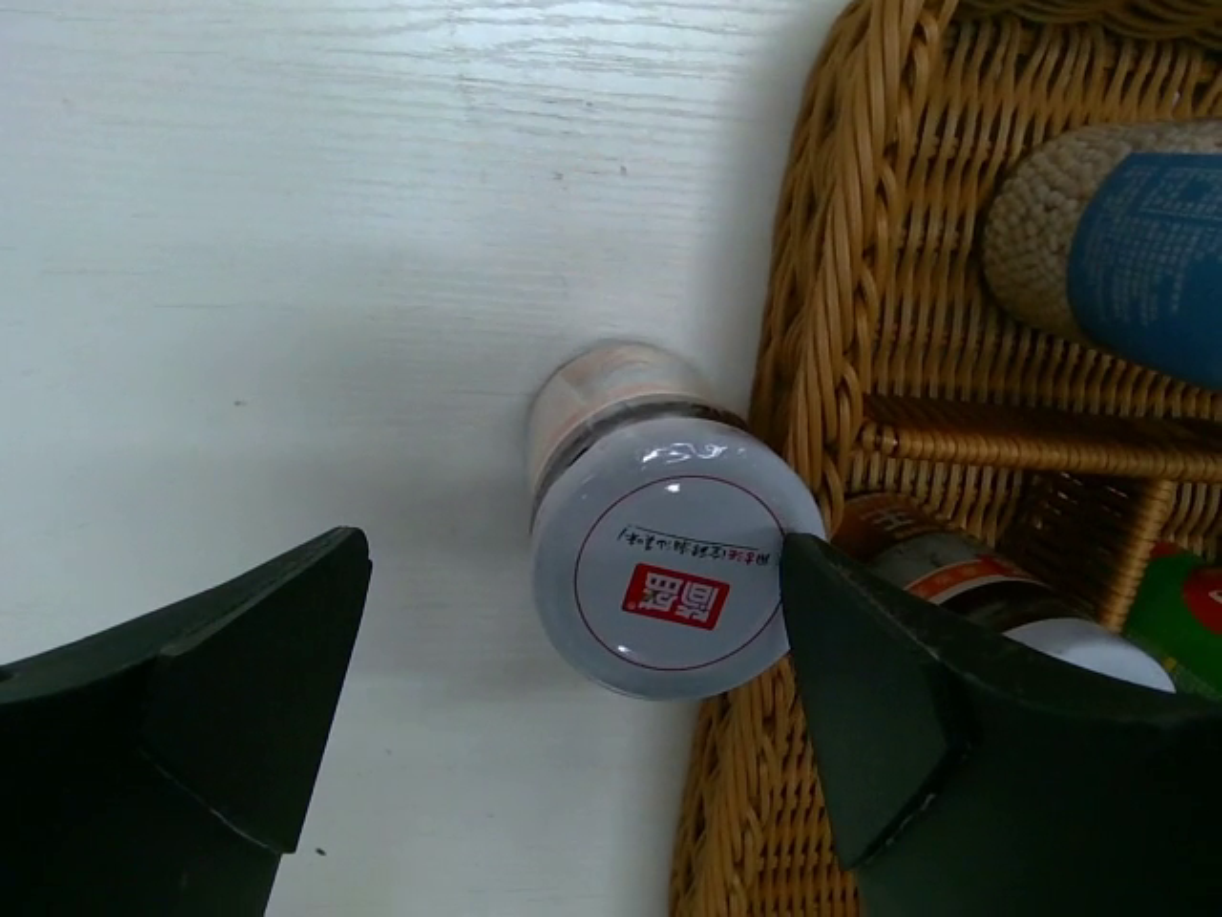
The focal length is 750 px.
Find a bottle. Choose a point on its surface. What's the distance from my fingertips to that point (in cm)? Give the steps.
Where the fingertips would meet: at (569, 550), depth ≈ 14.9 cm
Bottle: at (669, 507), depth ≈ 14.6 cm
Ahead = object depth - fingertip depth = 14.6 - 14.9 = -0.3 cm
Right of the fingertips ≈ 1.9 cm
Down from the fingertips ≈ -0.9 cm
Distance = √(ahead² + right² + down²) = √((-0.3)² + 1.9² + (-0.9)²) = 2.1 cm
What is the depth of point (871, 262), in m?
0.172
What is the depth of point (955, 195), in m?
0.218
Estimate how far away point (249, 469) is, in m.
0.231
